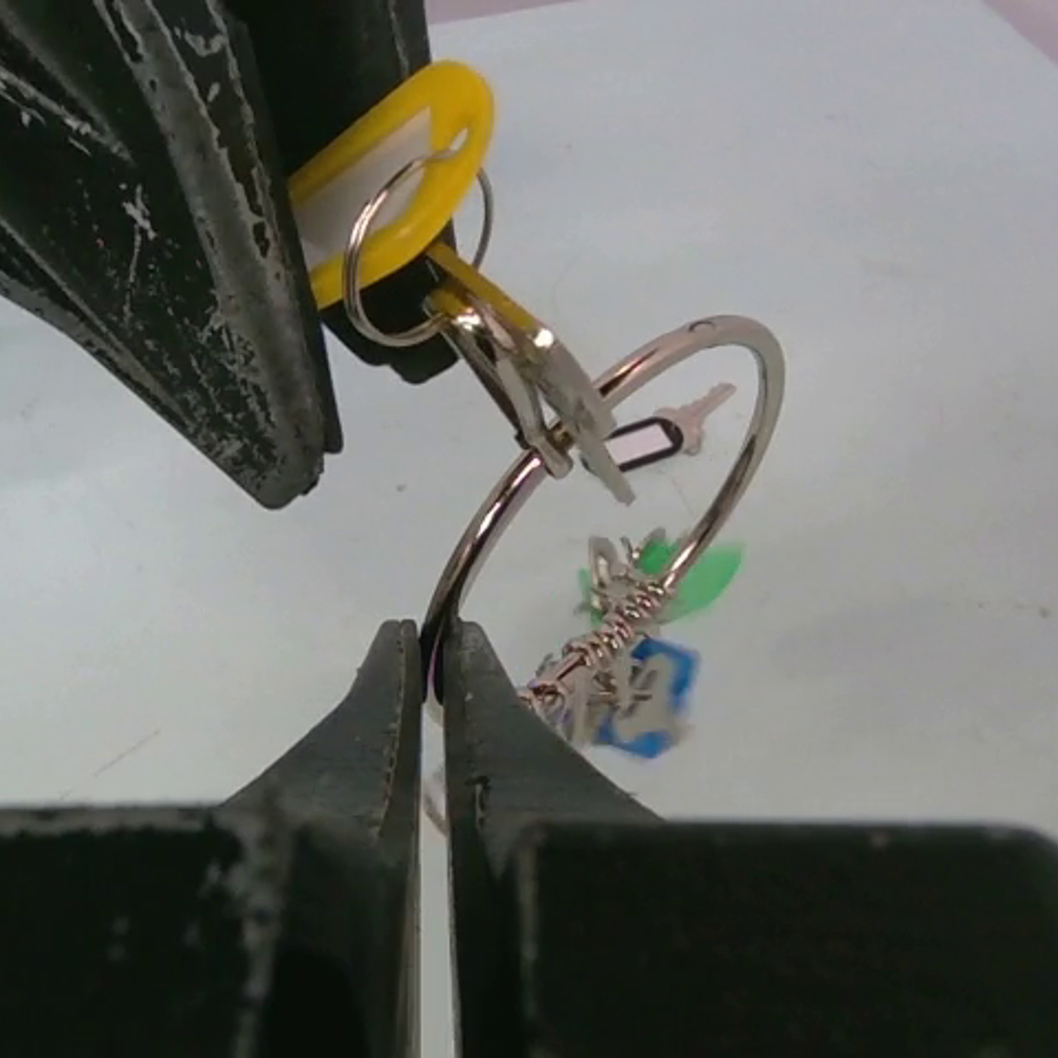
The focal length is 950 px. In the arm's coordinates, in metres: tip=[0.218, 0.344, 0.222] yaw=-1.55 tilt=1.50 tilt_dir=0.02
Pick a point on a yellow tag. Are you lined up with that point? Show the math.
Yellow tag: pixel (428, 120)
Where the gripper would land if lowered vertically: (436, 641)
Error right in the image: about -0.002 m
Error up in the image: about 0.006 m
Image right, in the arm's axes = (cos(yaw), sin(yaw)) = (cos(-1.55), sin(-1.55)) = (0.021, -1.000)
Image up, in the arm's axes = (-sin(yaw), cos(yaw)) = (1.000, 0.021)
Move = error right * image right + error up * image up = -0.002 * (0.021, -1.000) + 0.006 * (1.000, 0.021) = (0.006, 0.002) m
Goal = tip + move = (0.218, 0.344) + (0.006, 0.002) = (0.224, 0.346) m
Length of the move = sqrt(0.006^2 + 0.002^2) = 0.006 m
Lined up (within 0.02 m)? 0.006 < 0.02, so yes
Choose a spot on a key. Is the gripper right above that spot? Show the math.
Key: pixel (688, 417)
Where the gripper would land if lowered vertically: (436, 641)
Error right in the image: about 0.118 m
Error up in the image: about 0.219 m
Image right, in the arm's axes = (cos(yaw), sin(yaw)) = (cos(-1.55), sin(-1.55)) = (0.021, -1.000)
Image up, in the arm's axes = (-sin(yaw), cos(yaw)) = (1.000, 0.021)
Move = error right * image right + error up * image up = 0.118 * (0.021, -1.000) + 0.219 * (1.000, 0.021) = (0.221, -0.113) m
Goal = tip + move = (0.218, 0.344) + (0.221, -0.113) = (0.439, 0.231) m
Length of the move = sqrt(0.221^2 + (-0.113)^2) = 0.248 m
Lined up (within 0.02 m)? 0.248 >= 0.02, so no
